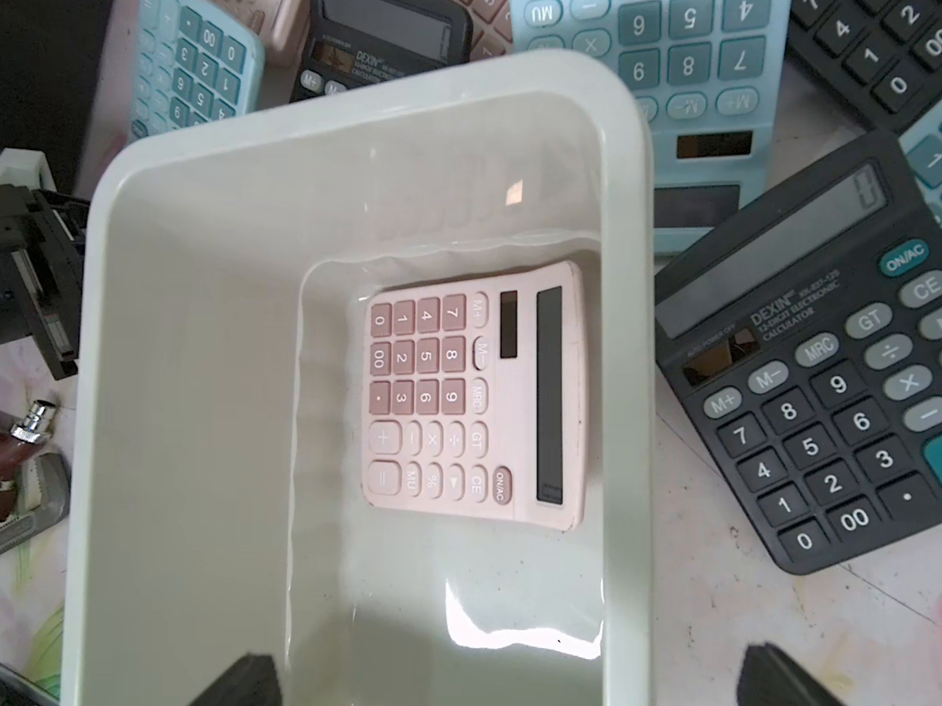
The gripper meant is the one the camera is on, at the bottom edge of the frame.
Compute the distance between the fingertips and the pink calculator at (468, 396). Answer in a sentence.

It measures 7.5 inches.

